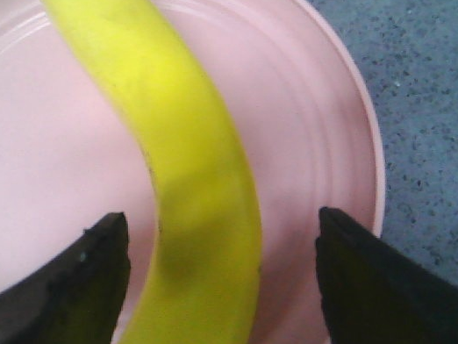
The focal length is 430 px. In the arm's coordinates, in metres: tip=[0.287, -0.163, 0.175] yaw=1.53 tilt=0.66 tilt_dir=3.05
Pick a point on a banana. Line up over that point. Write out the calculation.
Banana: at (192, 316)
Spot straight below the gripper: (215, 263)
Gap right in the picture ≈ -0.006 m
Gap up in the picture ≈ -0.016 m
Picture right, in the arm's axes = (cos(yaw), sin(yaw)) = (cos(1.53), sin(1.53)) = (0.041, 0.999)
Picture up, in the arm's axes = (-sin(yaw), cos(yaw)) = (-0.999, 0.041)
Move = gap right × picture right + gap up × picture up = -0.006 × (0.041, 0.999) + (-0.016) × (-0.999, 0.041) = (0.016, -0.007) m
New position = tip + move = (0.287, -0.163) + (0.016, -0.007) = (0.303, -0.170) m
Distance to move = √(0.016² + (-0.007)²) = 0.017 m
Lined up already (within 0.02 m)? 0.017 < 0.02, so yes
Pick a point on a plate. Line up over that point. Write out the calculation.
Plate: at (40, 160)
Spot straight below the gripper: (215, 263)
Gap right in the picture ≈ -0.071 m
Gap up in the picture ≈ 0.040 m
Picture right, in the arm's axes = (cos(yaw), sin(yaw)) = (cos(1.53), sin(1.53)) = (0.041, 0.999)
Picture up, in the arm's axes = (-sin(yaw), cos(yaw)) = (-0.999, 0.041)
Move = gap right × picture right + gap up × picture up = -0.071 × (0.041, 0.999) + 0.040 × (-0.999, 0.041) = (-0.043, -0.069) m
New position = tip + move = (0.287, -0.163) + (-0.043, -0.069) = (0.244, -0.232) m
Distance to move = √((-0.043)² + (-0.069)²) = 0.081 m
Lined up already (within 0.02 m)? 0.081 ≥ 0.02, so no
